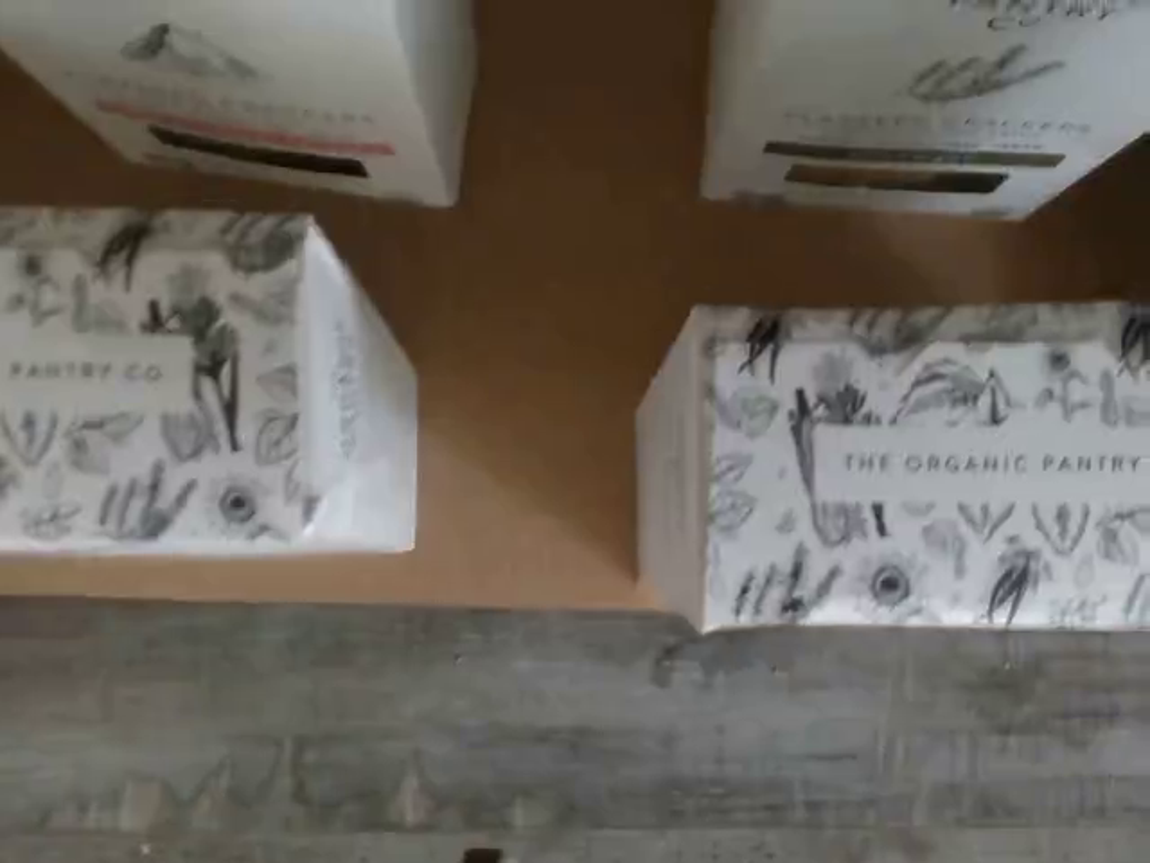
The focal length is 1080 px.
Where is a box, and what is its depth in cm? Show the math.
Pixel: (209, 391)
Edge pixels: (208, 213), (208, 552)
Size in the image = 552 - 213 = 339 px
Real size ≈ 6.5 cm
Distance = focal length · real size / size in the image = 1080 · 6.5 / 339 = 20.7 cm
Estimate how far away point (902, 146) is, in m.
0.341
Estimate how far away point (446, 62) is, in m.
0.334
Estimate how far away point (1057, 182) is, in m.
0.365
